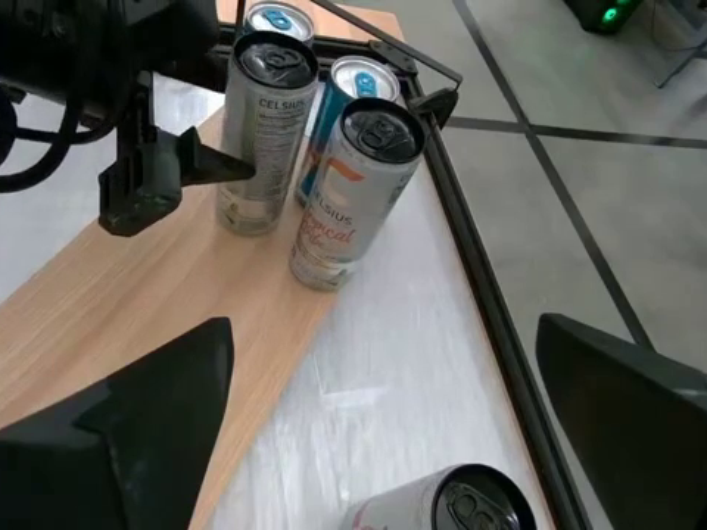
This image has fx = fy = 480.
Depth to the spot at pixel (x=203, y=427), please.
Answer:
8.9 cm
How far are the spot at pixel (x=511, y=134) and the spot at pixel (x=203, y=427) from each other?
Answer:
251.9 cm
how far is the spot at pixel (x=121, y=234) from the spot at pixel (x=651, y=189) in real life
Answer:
278.9 cm
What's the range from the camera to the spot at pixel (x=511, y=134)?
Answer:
237.6 cm
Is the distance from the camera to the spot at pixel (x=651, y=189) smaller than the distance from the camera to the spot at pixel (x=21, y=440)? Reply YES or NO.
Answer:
NO
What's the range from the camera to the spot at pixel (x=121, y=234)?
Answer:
26.3 cm
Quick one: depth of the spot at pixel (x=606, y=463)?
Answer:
8.4 cm
